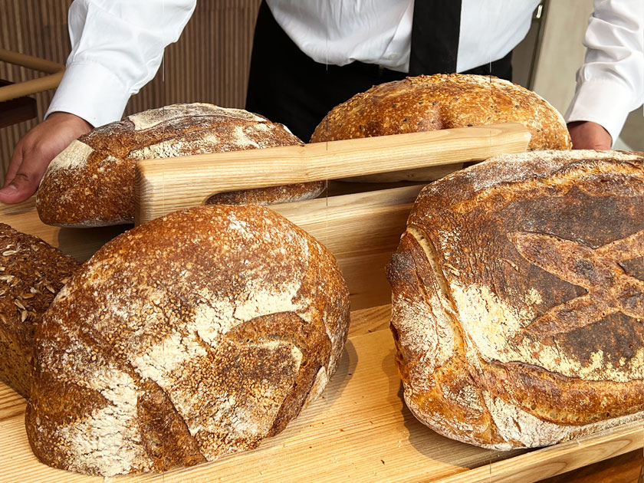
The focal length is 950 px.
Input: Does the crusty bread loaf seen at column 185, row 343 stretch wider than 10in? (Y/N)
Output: N
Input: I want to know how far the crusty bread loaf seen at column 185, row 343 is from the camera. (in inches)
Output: 29.5in
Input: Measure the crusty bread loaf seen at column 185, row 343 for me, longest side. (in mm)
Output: 280mm
